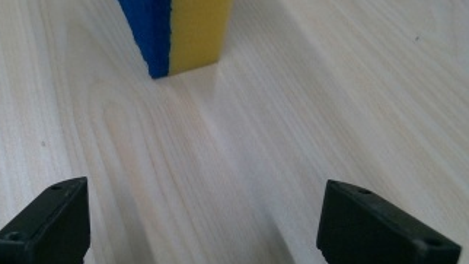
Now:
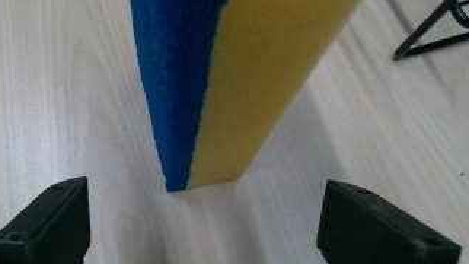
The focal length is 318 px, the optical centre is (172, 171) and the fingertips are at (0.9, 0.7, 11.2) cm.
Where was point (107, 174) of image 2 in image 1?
[89, 72]
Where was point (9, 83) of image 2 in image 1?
out of view
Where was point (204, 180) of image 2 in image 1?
[184, 66]
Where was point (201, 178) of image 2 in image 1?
[181, 65]
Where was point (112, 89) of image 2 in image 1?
[86, 3]
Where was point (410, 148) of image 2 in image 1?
[367, 23]
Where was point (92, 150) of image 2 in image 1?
[72, 55]
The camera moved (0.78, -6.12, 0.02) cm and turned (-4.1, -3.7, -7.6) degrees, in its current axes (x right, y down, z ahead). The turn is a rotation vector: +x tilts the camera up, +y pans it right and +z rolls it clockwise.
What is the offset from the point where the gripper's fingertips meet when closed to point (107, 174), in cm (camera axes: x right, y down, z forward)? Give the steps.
In image 1: (89, 72)
Lens distortion: small
Corrected for the turn = (89, 72) rotated by (4.1, 3.7, 7.6) degrees = (124, 39)
Parallax in y = 39 − 174 = -135 px
Pixels from centre = 39 − 171 = -132 px
Depth = (focal length × move down − pixels from centre × move ahead) ÷ parallax = (318 × (-6.12) − (-132) × 0.02) ÷ (-135) = (-1946.16 − (-2.64)) ÷ (-135) = -1943.52 ÷ (-135) = 14.4 cm
Right of the camera = (x − centre x) × depth ÷ focal length = (107 − 172) × 14.4 ÷ 318 = -2.9 cm
Down from the camera = (y − centre y) × depth ÷ focal length = (174 − 171) × 14.4 ÷ 318 = 0.1 cm
From the fingertips = (right, down, depth) − fingertips = (-2.9, 0.1, 14.4) − (0.9, 0.7, 11.2) = (-3.8, -0.6, 3.2) cm
Between the fingers? no
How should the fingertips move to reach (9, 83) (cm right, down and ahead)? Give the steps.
In image 1: out of view, so can't triangulate
Depth ≈ 15.8 cm
Right of the camera = (x − centre x) × depth ÷ focal length = (9 − 172) × 15.8 ÷ 318 = -8.1 cm
Down from the camera = (y − centre y) × depth ÷ focal length = (83 − 171) × 15.8 ÷ 318 = -4.4 cm
From the fingertips = (right, down, depth) − fingertips = (-8.1, -4.4, 15.8) − (0.9, 0.7, 11.2) = (-9.0, -5.1, 4.6) cm
Between the fingers? no
